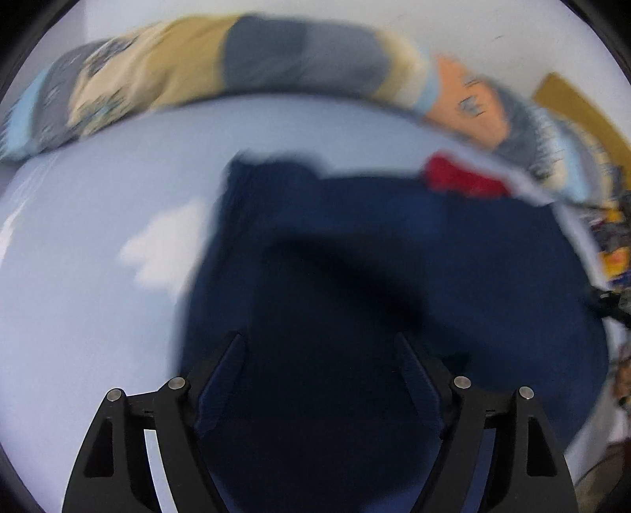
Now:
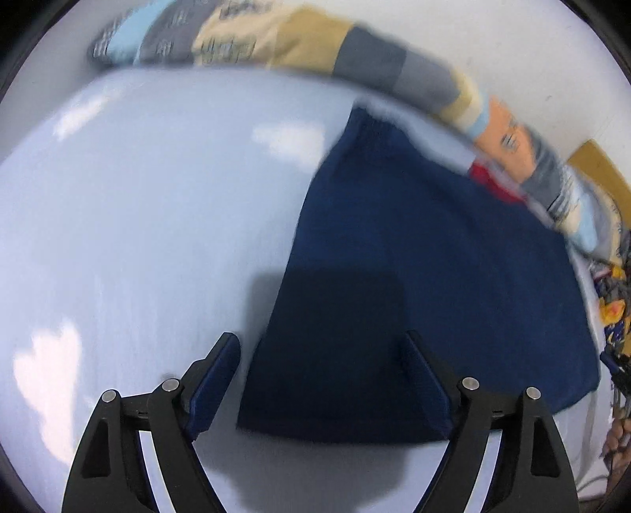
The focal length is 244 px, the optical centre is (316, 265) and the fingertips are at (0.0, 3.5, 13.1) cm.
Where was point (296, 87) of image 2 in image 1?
[183, 130]
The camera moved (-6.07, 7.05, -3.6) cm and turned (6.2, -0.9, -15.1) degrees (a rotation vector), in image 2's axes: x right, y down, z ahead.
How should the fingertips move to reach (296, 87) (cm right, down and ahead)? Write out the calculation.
Same point in image 1: (183, 130)
Lens distortion: too large to triangulate
Depth by eye ≈ 22.3 cm
Right of the camera ≈ -2.3 cm
Down from the camera ≈ -20.3 cm
Offset = (right, down, depth) - fingertips = (-2.3, -20.3, 22.3) - (0.0, 3.5, 13.1) = (-2.3, -23.8, 9.2) cm
Between the fingers? no
